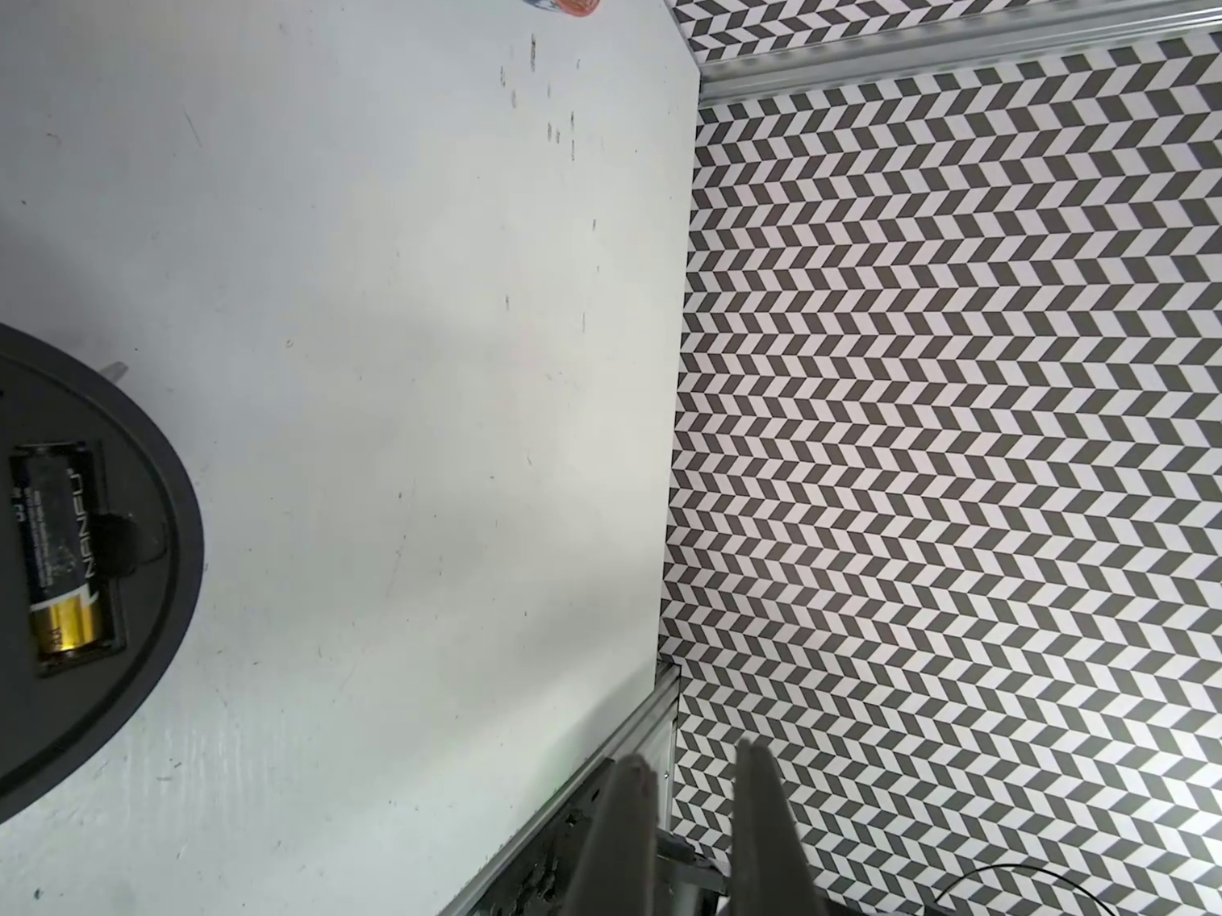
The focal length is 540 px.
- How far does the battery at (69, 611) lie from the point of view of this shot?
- 145 millimetres
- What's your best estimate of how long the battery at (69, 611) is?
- 53 millimetres
